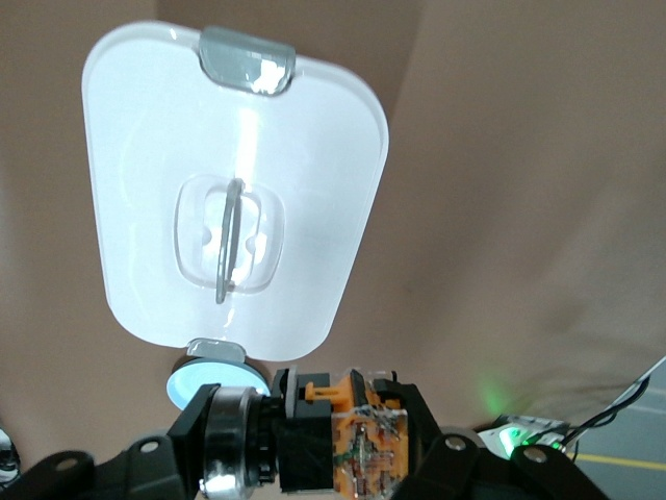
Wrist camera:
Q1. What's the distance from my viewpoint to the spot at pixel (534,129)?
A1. Around 472mm.

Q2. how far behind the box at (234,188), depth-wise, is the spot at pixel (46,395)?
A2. Around 411mm.

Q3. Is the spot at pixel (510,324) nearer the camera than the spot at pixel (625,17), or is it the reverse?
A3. The spot at pixel (625,17).

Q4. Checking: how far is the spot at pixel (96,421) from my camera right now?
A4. Around 804mm.

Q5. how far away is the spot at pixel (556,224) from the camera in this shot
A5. Around 551mm.

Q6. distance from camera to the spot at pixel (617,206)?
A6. Around 537mm.

